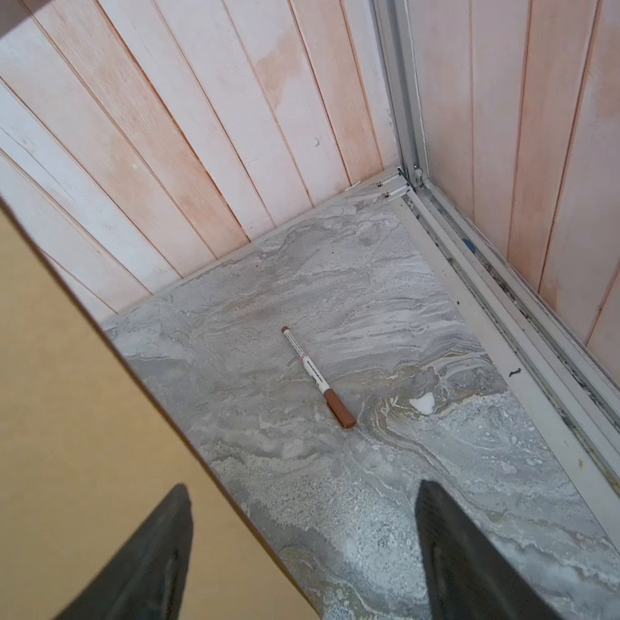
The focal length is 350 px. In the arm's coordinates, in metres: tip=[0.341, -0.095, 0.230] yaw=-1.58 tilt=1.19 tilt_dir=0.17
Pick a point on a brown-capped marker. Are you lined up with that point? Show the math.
Brown-capped marker: pixel (317, 376)
Going straight down, the gripper lands at: (428, 572)
Offset right in the image ~ -0.081 m
Offset up in the image ~ 0.156 m
Image right, in the arm's axes = (cos(yaw), sin(yaw)) = (cos(-1.58), sin(-1.58)) = (-0.009, -1.000)
Image up, in the arm's axes = (-sin(yaw), cos(yaw)) = (1.000, -0.009)
Move = offset right * image right + offset up * image up = -0.081 * (-0.009, -1.000) + 0.156 * (1.000, -0.009) = (0.157, 0.080) m
New position = tip + move = (0.341, -0.095) + (0.157, 0.080) = (0.498, -0.015) m
Length of the move = sqrt(0.157**2 + 0.080**2) = 0.176 m
Lined up (within 0.02 m)? 0.176 >= 0.02, so no
